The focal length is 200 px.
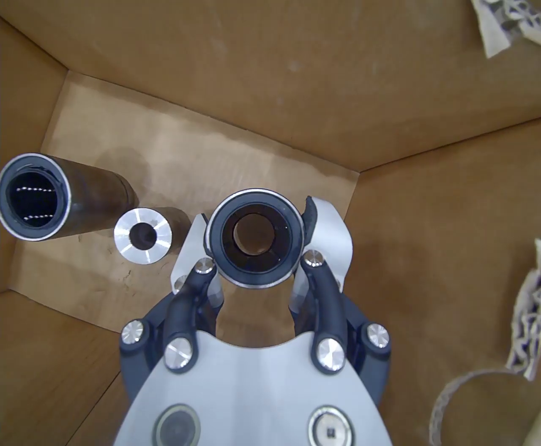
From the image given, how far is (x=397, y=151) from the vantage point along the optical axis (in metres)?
0.13

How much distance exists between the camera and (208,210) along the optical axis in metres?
0.18

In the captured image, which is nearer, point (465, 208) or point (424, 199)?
point (465, 208)

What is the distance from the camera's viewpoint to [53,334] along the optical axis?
0.15 meters

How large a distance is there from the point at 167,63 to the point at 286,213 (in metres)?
0.11

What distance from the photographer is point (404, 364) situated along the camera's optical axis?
0.09 metres

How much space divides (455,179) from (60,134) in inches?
11.55

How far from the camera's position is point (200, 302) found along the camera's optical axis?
0.08 meters

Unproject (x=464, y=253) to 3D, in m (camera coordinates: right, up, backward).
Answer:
(0.084, -0.016, -0.077)

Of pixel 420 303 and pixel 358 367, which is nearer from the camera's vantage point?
pixel 358 367

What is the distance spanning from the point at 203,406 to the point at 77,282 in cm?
20.1

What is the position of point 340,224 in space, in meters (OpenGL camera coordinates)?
(0.038, -0.005, -0.098)

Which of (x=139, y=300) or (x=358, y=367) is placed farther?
(x=139, y=300)

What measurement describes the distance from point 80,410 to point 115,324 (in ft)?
0.25

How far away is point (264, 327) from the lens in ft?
0.62

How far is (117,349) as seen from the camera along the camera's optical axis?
0.17 metres

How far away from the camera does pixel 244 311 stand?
0.614 feet
